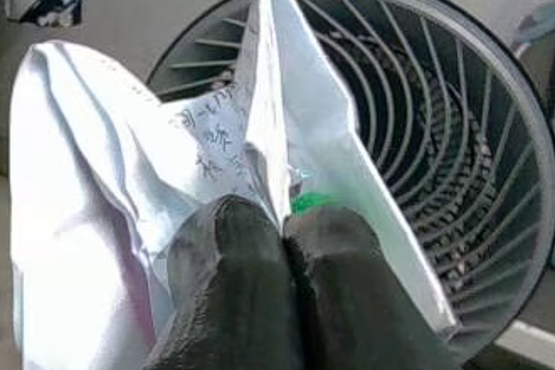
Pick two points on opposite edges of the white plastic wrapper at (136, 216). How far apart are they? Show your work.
Actual size ≈ 6.8 cm
Endpoints: (11, 254), (364, 148)
Size in pixels = √((364 - 11)² + (254 - 148)²) = 369 px
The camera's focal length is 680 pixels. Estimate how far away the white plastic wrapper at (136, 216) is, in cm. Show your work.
Distance from the camera = focal length · actual size / size in pixels = 680 · 6.8 / 369 = 12.5 cm
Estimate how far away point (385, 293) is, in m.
0.07
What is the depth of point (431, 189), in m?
0.39
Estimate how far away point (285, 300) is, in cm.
7.0
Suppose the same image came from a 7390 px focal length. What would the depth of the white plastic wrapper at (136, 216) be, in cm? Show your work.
Distance from the camera = focal length · actual size / size in pixels = 7390 · 6.8 / 369 = 136.2 cm
